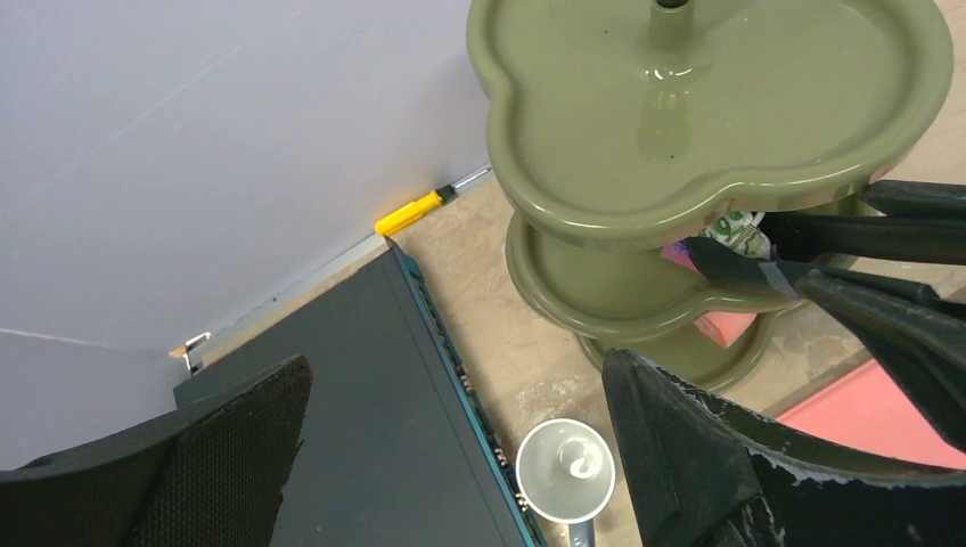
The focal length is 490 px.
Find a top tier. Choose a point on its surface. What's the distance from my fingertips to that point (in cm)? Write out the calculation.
Where the fingertips would meet: at (464, 361), depth ~ 14.8 cm
Top tier: at (689, 113), depth ~ 21.0 cm
Forward = object depth - fingertip depth = 21.0 - 14.8 = 6.2 cm
Right of the fingertips ~ 9.4 cm
Down from the fingertips ~ -9.6 cm
Total distance = sqrt(forward**2 + right**2 + down**2) = sqrt(6.2**2 + 9.4**2 + (-9.6)**2) = 14.8 cm
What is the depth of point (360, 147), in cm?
45.7
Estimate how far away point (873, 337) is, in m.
0.17
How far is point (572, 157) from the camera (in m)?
0.22
